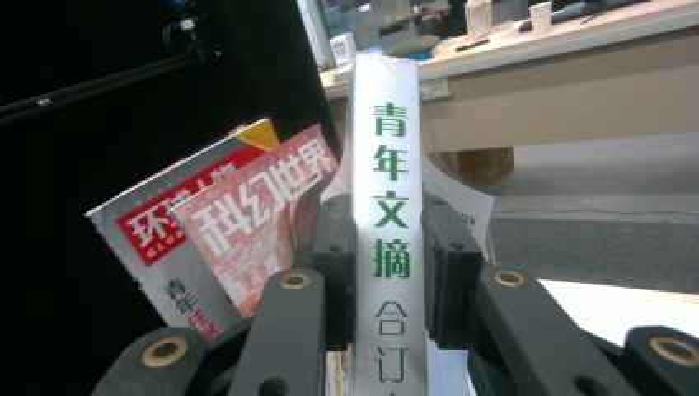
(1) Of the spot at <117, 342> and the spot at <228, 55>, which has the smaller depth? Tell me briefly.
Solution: The spot at <117, 342>, it seems.
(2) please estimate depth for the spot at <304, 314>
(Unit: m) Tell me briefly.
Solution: Approximately 0.06 m.
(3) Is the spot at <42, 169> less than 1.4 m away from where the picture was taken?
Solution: yes
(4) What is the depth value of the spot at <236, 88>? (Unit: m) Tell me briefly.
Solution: Close to 1.39 m.
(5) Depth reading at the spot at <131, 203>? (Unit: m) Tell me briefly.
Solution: Roughly 0.30 m.
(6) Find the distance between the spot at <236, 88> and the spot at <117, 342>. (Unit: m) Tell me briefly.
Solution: About 0.96 m apart.
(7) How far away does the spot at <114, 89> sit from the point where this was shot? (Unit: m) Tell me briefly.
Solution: 1.07 m from the camera.
